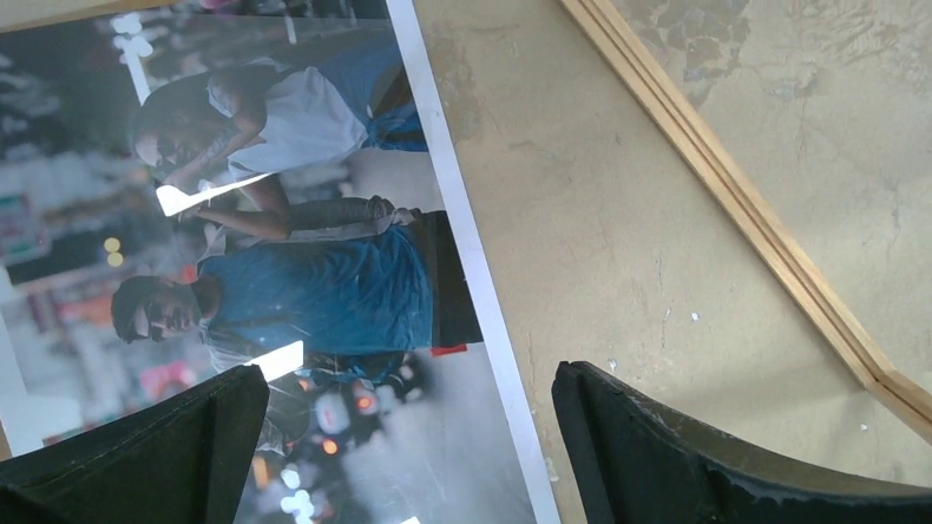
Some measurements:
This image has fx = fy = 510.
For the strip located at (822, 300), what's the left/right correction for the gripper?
296 mm to the right

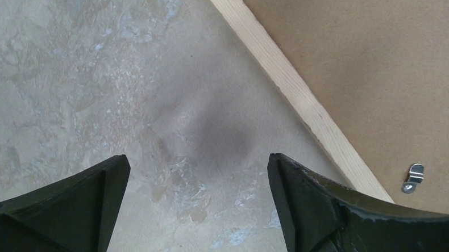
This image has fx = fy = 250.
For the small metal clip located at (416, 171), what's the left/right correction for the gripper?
145 mm to the right

